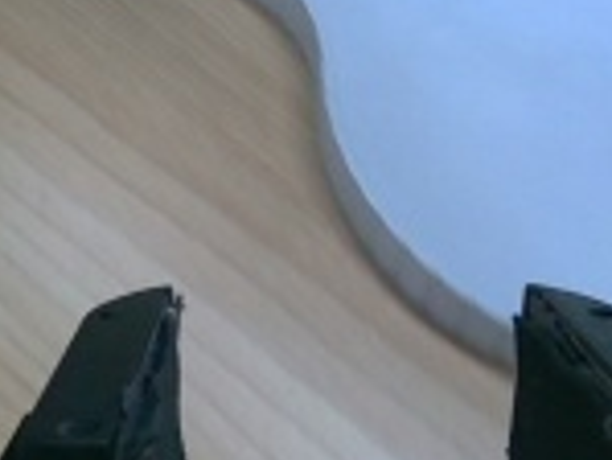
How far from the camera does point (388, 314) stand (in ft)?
0.680

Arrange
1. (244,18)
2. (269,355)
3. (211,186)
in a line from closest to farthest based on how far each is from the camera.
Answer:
(269,355) < (211,186) < (244,18)

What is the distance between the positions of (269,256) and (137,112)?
0.055 meters

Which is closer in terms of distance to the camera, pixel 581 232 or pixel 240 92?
pixel 581 232

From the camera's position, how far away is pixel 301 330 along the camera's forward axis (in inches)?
8.03

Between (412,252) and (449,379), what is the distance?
0.030 metres

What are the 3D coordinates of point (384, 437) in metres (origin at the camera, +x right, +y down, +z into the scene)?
(0.017, 0.045, 0.191)

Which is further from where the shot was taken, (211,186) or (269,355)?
(211,186)

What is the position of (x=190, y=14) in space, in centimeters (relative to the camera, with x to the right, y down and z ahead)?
(-3.3, -6.0, 25.6)

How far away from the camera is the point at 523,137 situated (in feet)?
0.731

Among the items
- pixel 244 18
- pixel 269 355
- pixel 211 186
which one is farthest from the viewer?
pixel 244 18

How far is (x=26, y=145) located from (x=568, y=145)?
13.6 cm

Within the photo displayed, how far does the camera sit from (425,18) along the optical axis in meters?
0.243

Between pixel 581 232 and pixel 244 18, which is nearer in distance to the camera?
pixel 581 232

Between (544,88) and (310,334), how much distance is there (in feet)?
0.291

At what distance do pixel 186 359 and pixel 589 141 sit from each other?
4.37 inches

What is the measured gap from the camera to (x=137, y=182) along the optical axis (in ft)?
0.734

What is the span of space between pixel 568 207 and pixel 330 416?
7.4 centimetres

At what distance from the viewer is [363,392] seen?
0.196 metres

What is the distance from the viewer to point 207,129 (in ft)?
0.766

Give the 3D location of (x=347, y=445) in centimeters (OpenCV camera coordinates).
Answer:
(0.9, 4.7, 19.0)

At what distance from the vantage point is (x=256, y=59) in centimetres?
24.8

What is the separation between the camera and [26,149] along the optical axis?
8.99 inches
